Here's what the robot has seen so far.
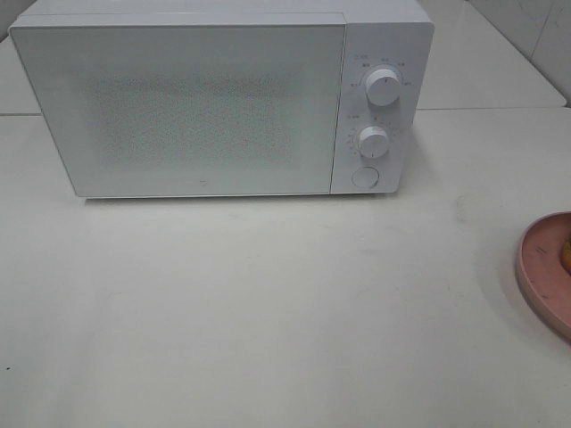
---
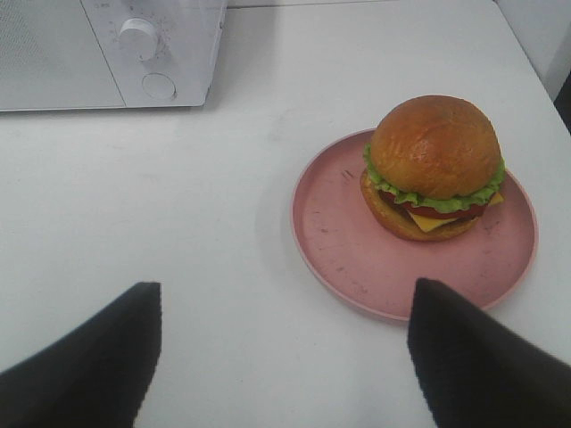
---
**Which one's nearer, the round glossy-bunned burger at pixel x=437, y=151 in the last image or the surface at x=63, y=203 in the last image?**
the round glossy-bunned burger at pixel x=437, y=151 in the last image

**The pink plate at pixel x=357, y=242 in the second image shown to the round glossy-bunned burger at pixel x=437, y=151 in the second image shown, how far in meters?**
0.110 m

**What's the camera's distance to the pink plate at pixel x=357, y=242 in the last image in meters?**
0.396 m

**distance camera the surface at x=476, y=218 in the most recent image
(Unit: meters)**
0.360 m

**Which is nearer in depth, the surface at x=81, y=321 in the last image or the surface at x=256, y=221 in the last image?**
the surface at x=81, y=321 in the last image

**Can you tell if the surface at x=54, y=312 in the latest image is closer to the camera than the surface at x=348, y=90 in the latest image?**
yes

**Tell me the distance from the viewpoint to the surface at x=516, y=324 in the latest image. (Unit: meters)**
0.344 m

